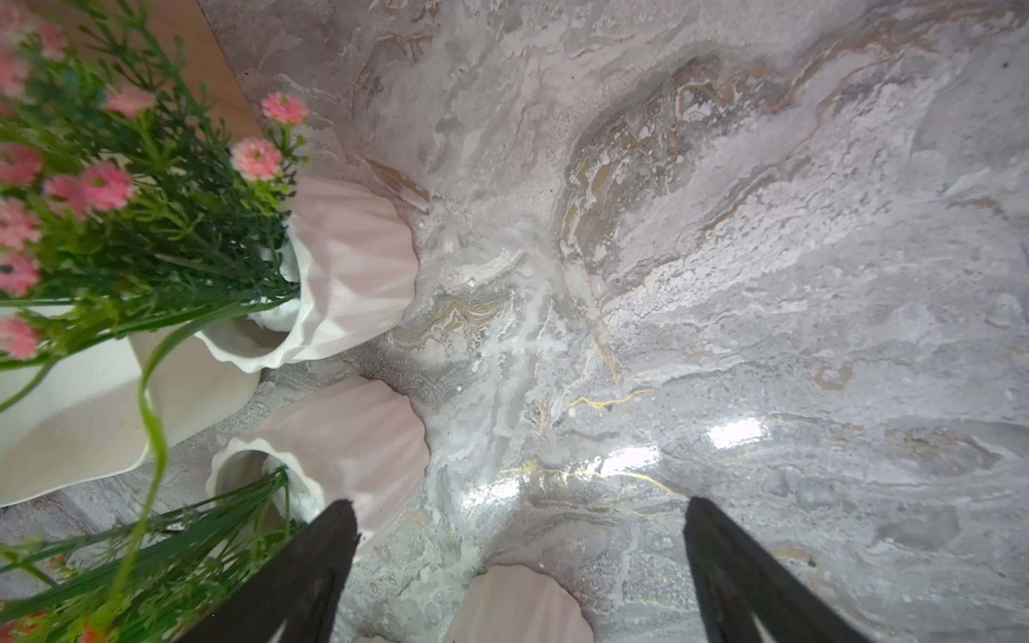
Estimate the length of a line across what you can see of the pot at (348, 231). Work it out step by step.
True size ~ 9.9 cm
Edge pixels: (272, 367), (382, 198)
Size in pixels = sqrt((382 - 272)**2 + (367 - 198)**2) = 202 px
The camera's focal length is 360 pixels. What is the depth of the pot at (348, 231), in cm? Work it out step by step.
Depth = focal length * true size / size in pixels = 360 * 9.9 / 202 = 17.6 cm
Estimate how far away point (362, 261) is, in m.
0.173
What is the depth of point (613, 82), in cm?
17.4
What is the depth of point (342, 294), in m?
0.164
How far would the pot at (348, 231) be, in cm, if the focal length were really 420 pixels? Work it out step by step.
Depth = focal length * true size / size in pixels = 420 * 9.9 / 202 = 20.6 cm
